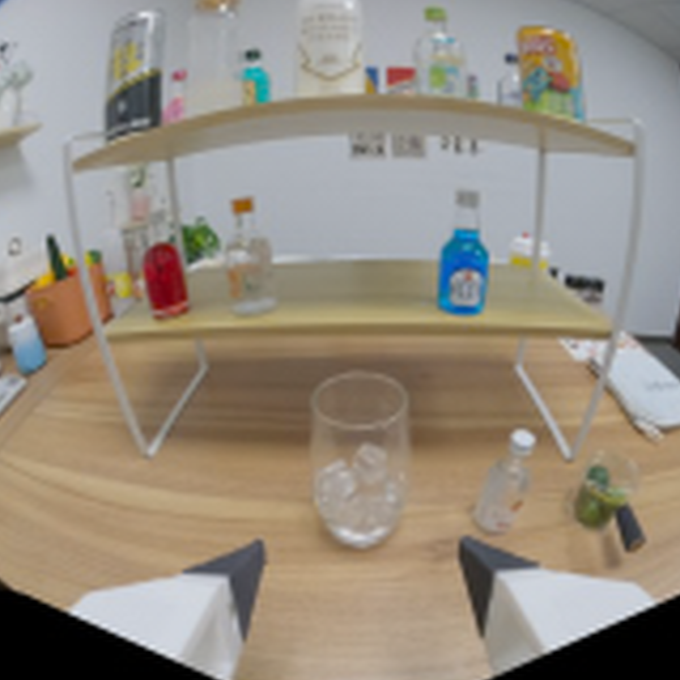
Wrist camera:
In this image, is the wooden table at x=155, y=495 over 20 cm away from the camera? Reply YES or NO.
YES

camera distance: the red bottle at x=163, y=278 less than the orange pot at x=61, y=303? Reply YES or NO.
YES

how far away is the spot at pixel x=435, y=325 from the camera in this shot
Around 27.9 cm.

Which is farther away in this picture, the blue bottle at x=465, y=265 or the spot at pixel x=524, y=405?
the spot at pixel x=524, y=405

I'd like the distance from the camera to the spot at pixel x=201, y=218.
Around 144.0 cm.

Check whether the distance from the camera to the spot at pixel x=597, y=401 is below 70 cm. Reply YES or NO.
YES

